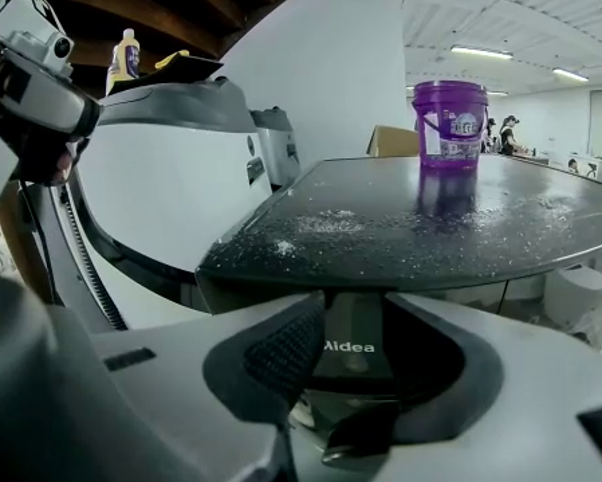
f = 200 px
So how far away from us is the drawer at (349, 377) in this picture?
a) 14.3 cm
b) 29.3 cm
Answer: a)
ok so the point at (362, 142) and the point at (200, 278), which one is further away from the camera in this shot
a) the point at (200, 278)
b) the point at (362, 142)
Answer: b)
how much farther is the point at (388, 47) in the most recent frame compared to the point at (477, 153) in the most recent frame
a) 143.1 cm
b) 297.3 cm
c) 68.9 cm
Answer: c)
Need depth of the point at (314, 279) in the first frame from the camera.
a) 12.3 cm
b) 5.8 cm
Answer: a)
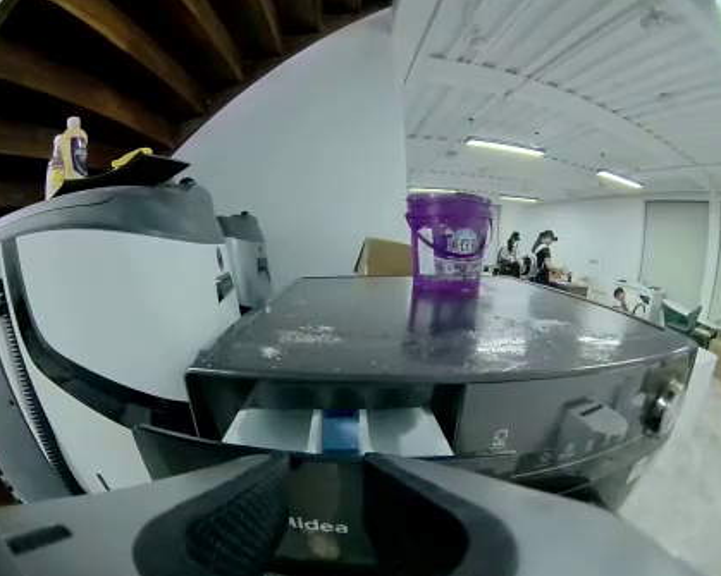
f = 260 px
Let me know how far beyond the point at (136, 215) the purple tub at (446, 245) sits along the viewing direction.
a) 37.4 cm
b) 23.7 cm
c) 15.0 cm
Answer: c)
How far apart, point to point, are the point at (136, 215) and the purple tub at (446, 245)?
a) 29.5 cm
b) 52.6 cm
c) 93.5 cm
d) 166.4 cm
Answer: b)
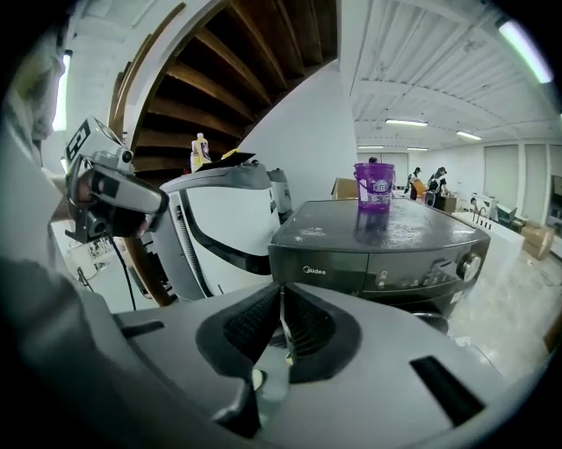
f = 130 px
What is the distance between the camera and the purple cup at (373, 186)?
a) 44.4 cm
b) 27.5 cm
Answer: a)
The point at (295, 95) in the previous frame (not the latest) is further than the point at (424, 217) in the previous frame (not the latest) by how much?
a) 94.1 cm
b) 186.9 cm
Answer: a)
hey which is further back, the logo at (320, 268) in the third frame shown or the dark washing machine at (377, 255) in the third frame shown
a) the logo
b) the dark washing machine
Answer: a)
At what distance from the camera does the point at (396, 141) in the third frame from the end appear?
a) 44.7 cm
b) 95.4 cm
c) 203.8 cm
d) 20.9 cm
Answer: b)
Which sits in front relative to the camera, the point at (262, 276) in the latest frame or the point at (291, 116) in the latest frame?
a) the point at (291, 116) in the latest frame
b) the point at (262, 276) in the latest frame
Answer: b)
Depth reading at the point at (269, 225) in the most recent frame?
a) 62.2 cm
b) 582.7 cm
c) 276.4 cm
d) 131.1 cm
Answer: a)
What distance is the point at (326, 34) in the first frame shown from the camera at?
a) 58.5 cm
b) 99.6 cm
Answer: b)
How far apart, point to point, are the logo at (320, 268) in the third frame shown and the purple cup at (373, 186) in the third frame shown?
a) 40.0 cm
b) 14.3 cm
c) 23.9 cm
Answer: a)
